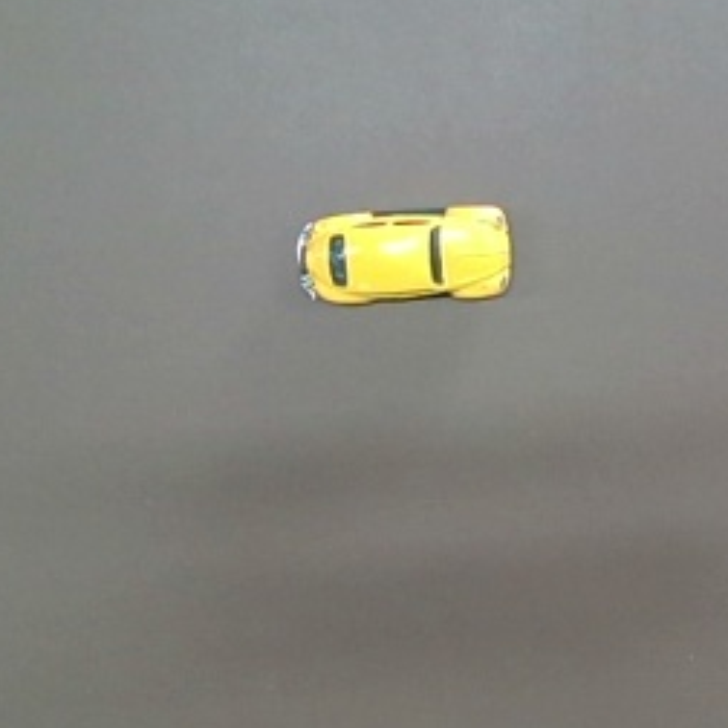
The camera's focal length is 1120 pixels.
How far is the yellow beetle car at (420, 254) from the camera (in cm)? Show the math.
Physical size ≈ 10.9 cm
Edge pixels: (298, 260), (509, 250)
Size in pixels = √((509 − 298)² + (260 − 250)²) = 211 px
Distance from the camera = focal length × physical size ÷ size in pixels = 1120 × 10.9 ÷ 211 = 57.9 cm
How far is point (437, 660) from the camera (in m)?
0.627
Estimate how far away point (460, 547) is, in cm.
61.8
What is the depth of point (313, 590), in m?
0.622
